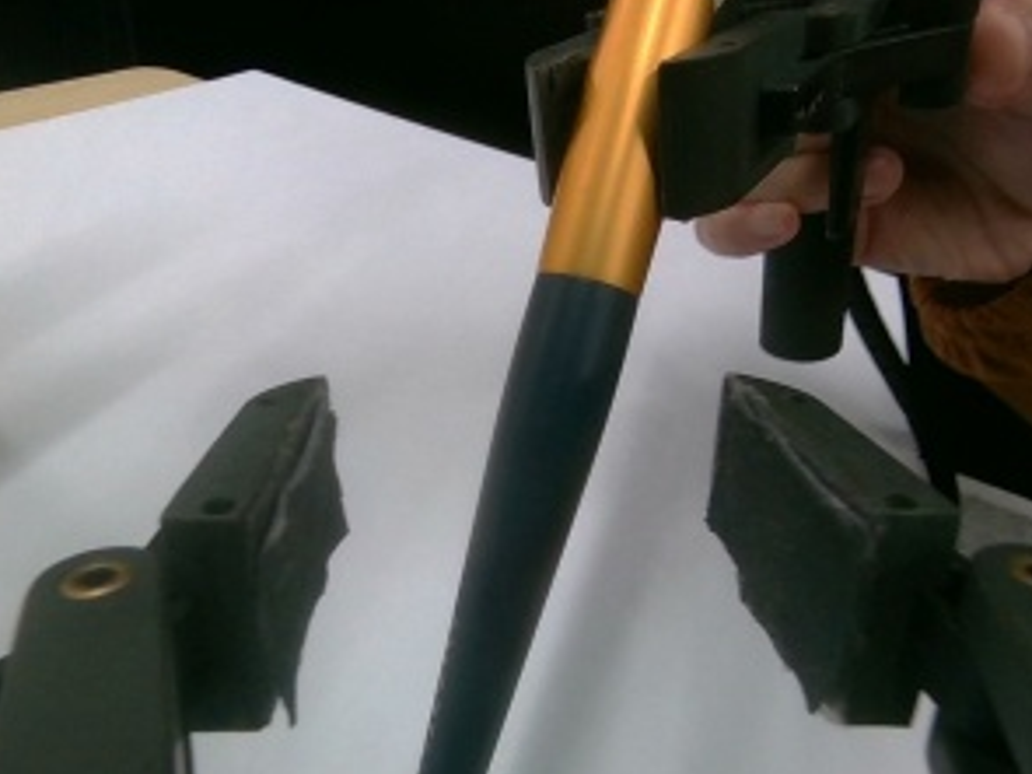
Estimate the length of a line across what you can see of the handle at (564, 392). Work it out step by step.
True size ≈ 1.6 cm
Opposite edges: (510, 378), (612, 405)
Size in pixels = √((612 − 510)² + (405 − 378)²) = 106 px
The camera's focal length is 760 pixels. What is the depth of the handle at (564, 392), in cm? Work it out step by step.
Depth = focal length × true size ÷ size in pixels = 760 × 1.6 ÷ 106 = 11.5 cm
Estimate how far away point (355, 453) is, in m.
0.26
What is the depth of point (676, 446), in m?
0.30
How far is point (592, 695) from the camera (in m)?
0.20
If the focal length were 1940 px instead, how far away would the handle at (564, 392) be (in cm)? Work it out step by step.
Depth = focal length × true size ÷ size in pixels = 1940 × 1.6 ÷ 106 = 29.3 cm
